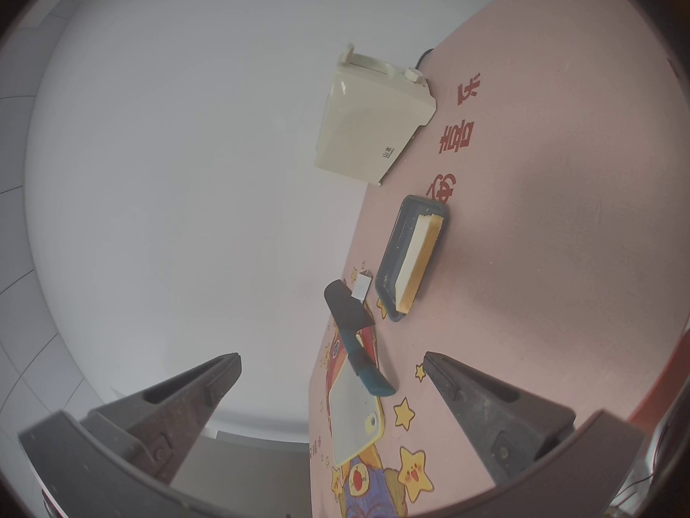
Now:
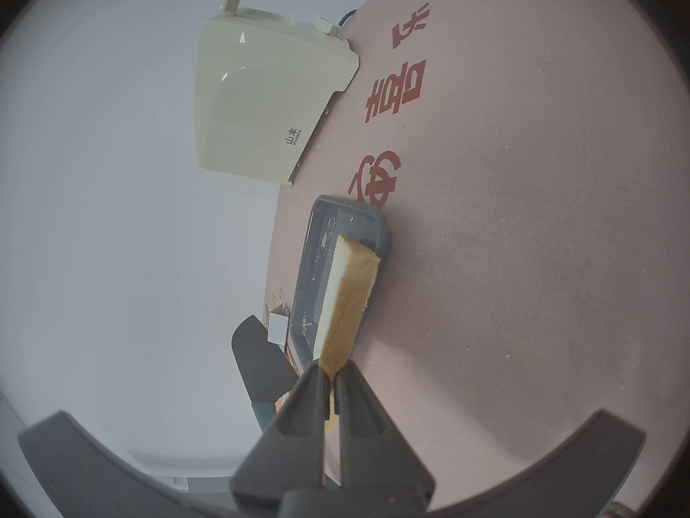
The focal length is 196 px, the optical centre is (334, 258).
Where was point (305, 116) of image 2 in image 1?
[398, 140]
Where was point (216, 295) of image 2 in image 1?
[305, 265]
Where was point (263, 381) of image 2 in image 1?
[348, 318]
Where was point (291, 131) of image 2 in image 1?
[387, 149]
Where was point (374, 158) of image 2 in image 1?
[442, 176]
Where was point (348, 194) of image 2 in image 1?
[426, 195]
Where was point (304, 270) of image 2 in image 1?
[392, 241]
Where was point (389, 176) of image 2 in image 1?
[449, 188]
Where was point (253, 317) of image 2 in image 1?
[339, 280]
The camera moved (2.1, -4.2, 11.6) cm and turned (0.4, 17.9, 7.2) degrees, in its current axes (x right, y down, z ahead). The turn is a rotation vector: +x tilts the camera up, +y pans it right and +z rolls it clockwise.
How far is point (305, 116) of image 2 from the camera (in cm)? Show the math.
Same point in image 1: (398, 140)
Lens distortion: too large to triangulate
Estimated depth: about 19.5 cm
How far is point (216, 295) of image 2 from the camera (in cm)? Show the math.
Same point in image 1: (305, 265)
Lens distortion: too large to triangulate
Estimated depth: about 43.7 cm
